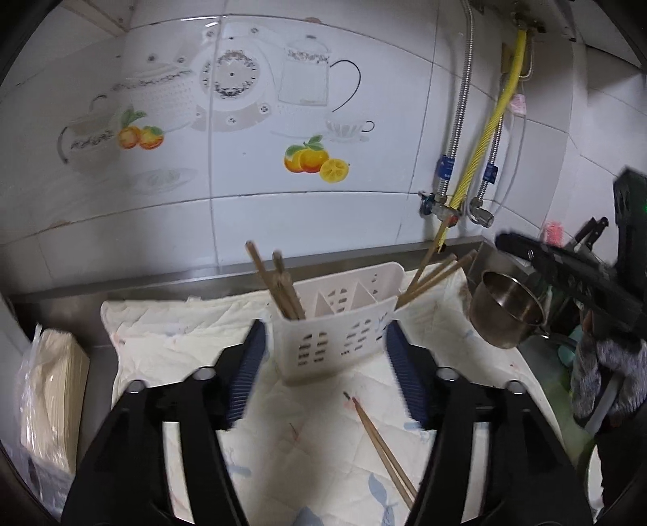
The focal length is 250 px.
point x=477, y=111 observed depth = 37 cm
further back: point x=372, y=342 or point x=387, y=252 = point x=387, y=252
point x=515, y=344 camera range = 39 cm
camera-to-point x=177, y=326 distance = 32 cm
